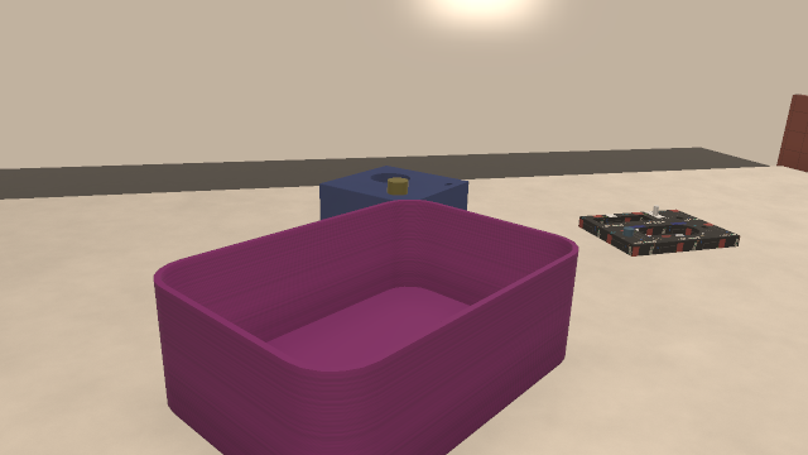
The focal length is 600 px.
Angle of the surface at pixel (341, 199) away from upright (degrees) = 0°
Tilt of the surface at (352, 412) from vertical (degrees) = 0°
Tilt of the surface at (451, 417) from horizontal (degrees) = 90°
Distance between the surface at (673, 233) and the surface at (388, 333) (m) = 0.432 m
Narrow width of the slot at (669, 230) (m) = 0.037 m
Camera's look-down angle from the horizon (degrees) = 19°
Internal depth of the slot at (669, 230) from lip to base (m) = 0.011 m
